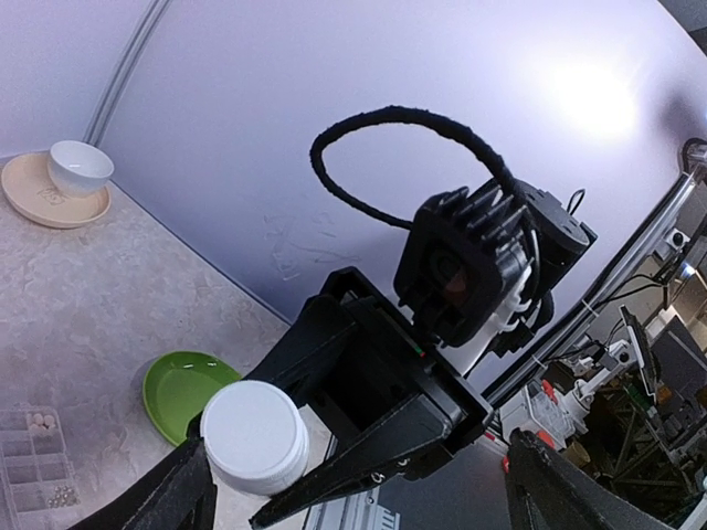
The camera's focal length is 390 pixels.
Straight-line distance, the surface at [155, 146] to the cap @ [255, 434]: 0.775m.
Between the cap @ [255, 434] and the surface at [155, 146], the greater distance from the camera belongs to the surface at [155, 146].
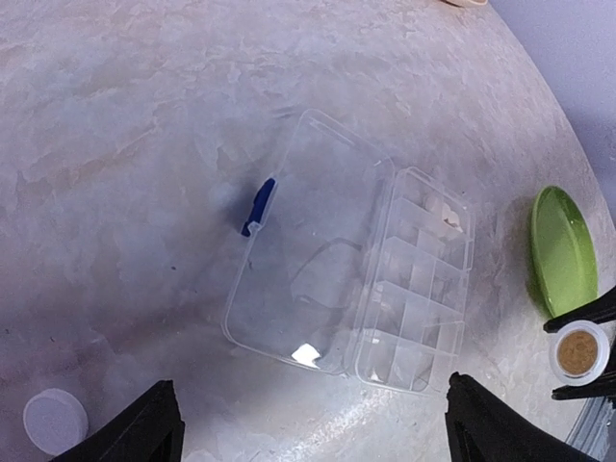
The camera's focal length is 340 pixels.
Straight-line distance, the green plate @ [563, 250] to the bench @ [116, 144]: 0.387m.
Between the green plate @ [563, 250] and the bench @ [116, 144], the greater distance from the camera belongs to the green plate.
